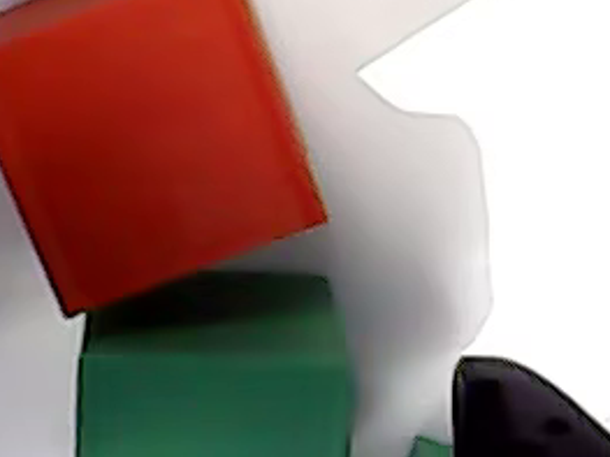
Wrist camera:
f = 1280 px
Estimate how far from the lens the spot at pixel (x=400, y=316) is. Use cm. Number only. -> 12
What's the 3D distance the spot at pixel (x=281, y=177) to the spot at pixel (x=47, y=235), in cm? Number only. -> 2
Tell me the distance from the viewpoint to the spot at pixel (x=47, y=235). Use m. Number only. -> 0.09
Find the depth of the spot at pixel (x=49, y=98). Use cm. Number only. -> 9
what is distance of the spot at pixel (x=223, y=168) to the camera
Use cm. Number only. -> 9
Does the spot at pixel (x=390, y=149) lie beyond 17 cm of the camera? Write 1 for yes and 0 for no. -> 0
